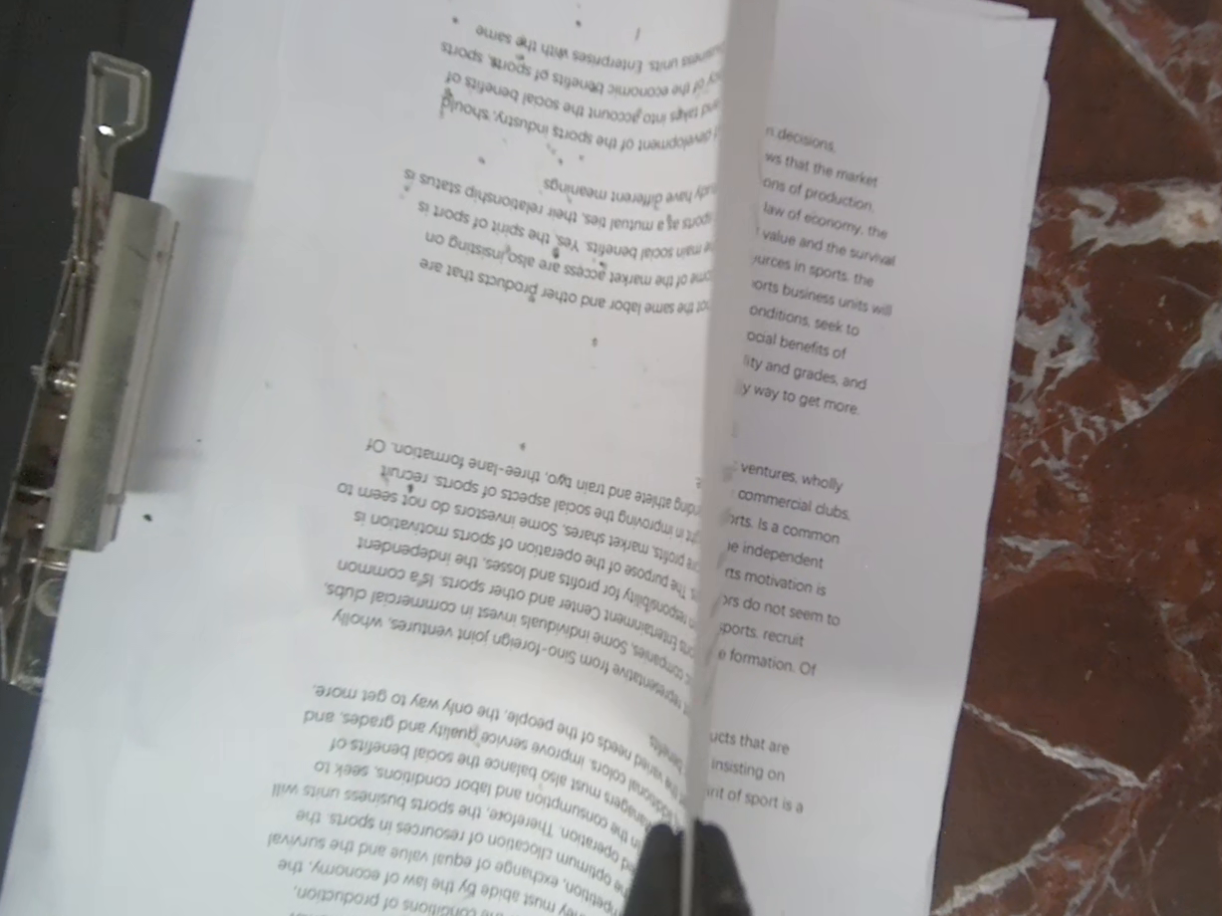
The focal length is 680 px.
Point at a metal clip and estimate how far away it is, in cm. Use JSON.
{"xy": [80, 430], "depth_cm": 13.6}
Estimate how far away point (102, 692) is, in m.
0.154
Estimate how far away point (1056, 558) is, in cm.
18.8
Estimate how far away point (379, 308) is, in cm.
16.4
